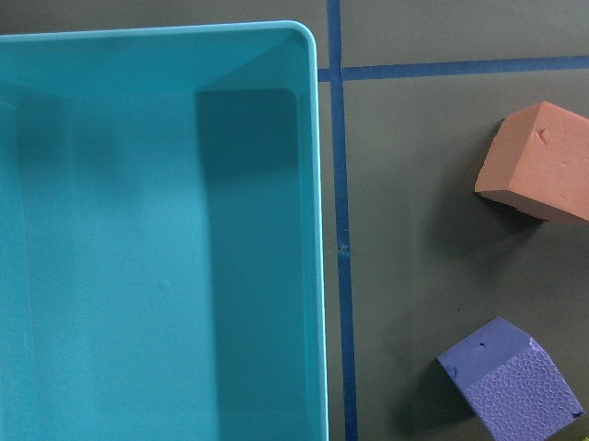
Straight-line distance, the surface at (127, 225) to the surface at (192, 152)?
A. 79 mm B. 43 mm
A
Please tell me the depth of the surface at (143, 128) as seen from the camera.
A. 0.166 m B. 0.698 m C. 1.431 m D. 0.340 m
D
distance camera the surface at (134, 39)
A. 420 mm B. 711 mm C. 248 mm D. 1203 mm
C
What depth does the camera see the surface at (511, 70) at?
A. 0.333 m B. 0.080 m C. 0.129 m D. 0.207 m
A
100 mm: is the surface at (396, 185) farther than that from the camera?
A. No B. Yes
B
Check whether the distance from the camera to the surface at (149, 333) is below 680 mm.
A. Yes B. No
A
